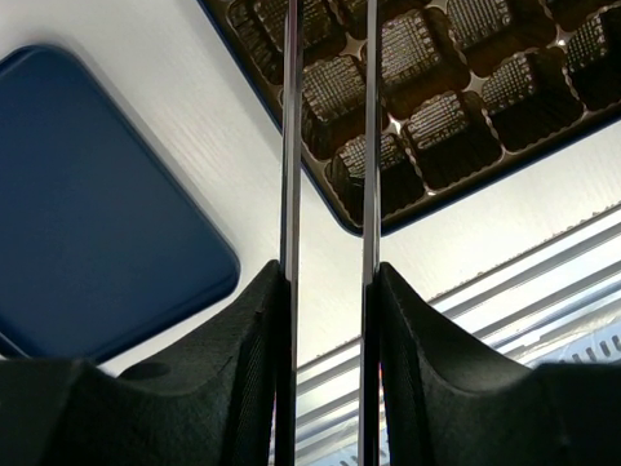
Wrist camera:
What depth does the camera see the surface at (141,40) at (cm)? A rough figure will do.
27
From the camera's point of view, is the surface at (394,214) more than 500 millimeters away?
No.
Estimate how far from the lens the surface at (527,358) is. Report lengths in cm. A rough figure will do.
38
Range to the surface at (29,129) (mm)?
297
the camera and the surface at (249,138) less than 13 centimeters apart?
No.
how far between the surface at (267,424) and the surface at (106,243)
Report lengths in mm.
266
